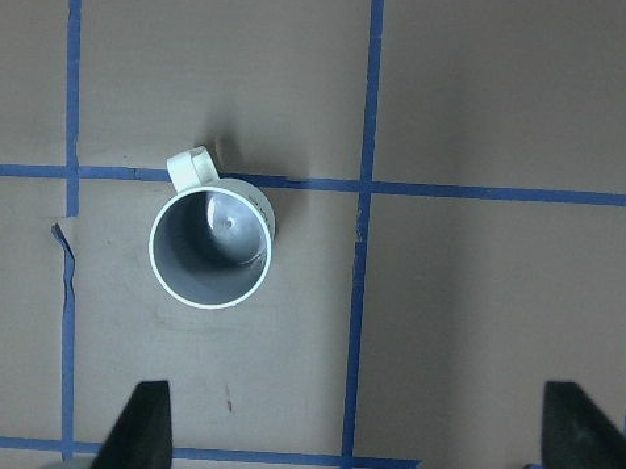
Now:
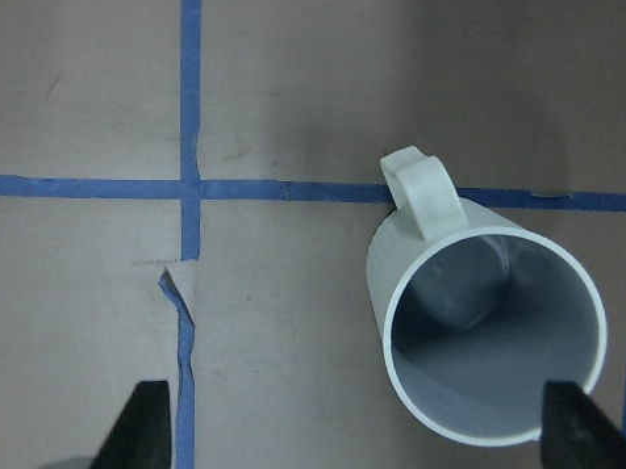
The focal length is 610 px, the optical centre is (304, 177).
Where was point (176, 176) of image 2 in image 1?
[64, 163]
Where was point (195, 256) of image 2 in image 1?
[75, 215]
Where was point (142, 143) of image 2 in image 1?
[42, 142]
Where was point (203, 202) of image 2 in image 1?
[80, 180]
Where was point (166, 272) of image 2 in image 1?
[56, 224]
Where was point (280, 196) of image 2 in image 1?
[129, 177]
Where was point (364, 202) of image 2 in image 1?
hidden
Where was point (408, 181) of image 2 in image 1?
[170, 164]
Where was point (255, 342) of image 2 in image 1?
[113, 270]
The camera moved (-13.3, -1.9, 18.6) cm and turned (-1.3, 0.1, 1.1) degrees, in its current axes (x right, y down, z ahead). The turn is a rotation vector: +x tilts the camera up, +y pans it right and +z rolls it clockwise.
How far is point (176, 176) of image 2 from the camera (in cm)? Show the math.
In image 1: (64, 163)
Lens distortion: small
With the camera's turn undone = (64, 163) rotated by (1.3, -0.1, -1.1) degrees = (62, 154)
Disparity in x = 62 - 176 = -114 px
Pixels from centre = 62 - 304 = -242 px
Depth = (focal length * move right - pixels from centre * move ahead) / disparity = (610 * (-13.3) - (-242) * 18.6) / (-114) = (-8113 - (-4501.2)) / (-114) = -3611.8 / (-114) = 31.7 cm
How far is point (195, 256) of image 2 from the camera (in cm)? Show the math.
In image 1: (75, 215)
Lens distortion: small
With the camera's turn undone = (75, 215) rotated by (1.3, -0.1, -1.1) degrees = (75, 206)
Disparity in x = 75 - 195 = -120 px
Pixels from centre = 75 - 304 = -229 px
Depth = (focal length * move right - pixels from centre * move ahead) / disparity = (610 * (-13.3) - (-229) * 18.6) / (-120) = (-8113 - (-4259.4)) / (-120) = -3853.6 / (-120) = 32.1 cm
